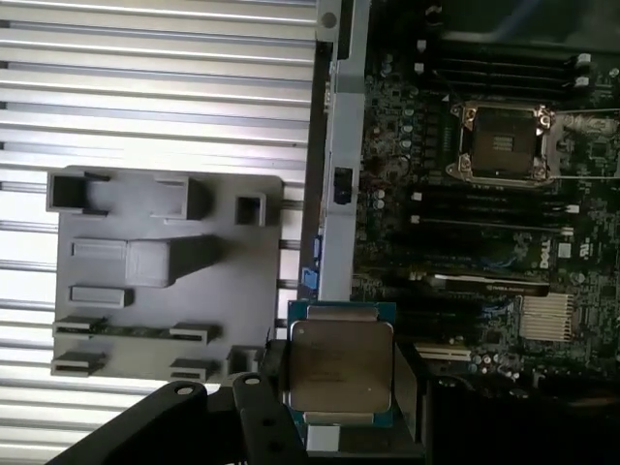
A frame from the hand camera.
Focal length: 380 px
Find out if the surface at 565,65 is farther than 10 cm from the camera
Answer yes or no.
yes
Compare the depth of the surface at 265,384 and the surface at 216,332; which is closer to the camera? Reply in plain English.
The surface at 265,384 sits closer.
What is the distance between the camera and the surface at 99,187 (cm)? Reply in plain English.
Roughly 37.4 cm.
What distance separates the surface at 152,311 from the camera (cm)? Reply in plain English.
The camera is 37.7 cm from the surface at 152,311.
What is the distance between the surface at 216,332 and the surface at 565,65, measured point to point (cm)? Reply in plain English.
The distance is about 41.5 cm.
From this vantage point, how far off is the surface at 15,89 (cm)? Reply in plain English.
It's roughly 37.8 cm from the lens.
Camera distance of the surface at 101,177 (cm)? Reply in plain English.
36.3 cm, roughly.
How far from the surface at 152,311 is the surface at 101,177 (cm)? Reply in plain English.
13.8 cm
